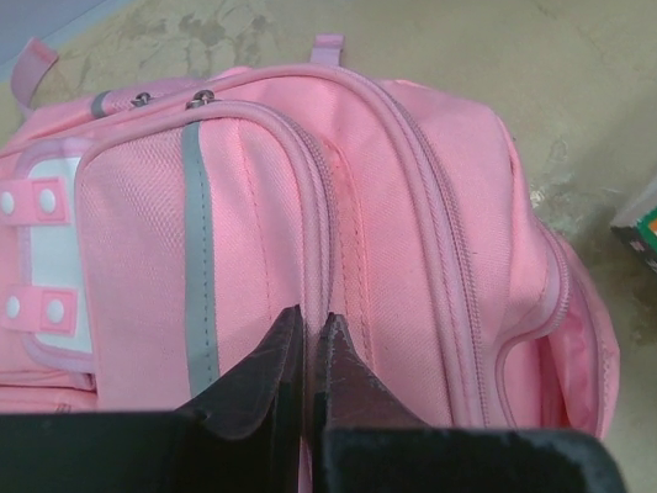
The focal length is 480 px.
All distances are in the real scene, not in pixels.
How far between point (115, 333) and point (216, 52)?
13.61 inches

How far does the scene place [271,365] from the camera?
9.9cm

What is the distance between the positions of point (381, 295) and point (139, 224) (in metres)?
0.09

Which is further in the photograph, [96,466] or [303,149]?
[303,149]

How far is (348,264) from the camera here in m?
0.15

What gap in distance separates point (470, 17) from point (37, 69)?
40.6 cm

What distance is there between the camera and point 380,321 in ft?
0.49

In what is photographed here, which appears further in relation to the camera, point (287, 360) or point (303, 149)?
point (303, 149)

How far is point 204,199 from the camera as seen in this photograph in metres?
0.16

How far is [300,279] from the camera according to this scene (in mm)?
145

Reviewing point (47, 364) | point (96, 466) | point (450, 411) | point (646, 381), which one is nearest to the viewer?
point (96, 466)

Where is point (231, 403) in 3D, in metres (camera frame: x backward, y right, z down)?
(-0.080, -0.016, 0.026)

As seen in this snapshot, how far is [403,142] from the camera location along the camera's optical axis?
15.7 centimetres

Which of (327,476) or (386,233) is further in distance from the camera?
(386,233)

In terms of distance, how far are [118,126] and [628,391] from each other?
364 millimetres

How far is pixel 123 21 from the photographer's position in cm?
46.1

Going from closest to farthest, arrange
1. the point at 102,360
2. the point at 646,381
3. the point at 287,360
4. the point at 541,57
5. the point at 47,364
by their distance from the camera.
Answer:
the point at 287,360 < the point at 102,360 < the point at 47,364 < the point at 646,381 < the point at 541,57

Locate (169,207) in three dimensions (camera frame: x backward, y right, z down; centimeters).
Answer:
(-16.2, -5.3, -1.3)

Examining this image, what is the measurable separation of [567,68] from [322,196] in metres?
0.36

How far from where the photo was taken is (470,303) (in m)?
0.15

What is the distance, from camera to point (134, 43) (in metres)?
0.45

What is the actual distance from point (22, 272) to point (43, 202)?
0.03 meters

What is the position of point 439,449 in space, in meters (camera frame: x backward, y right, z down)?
(-0.032, 0.007, 0.014)
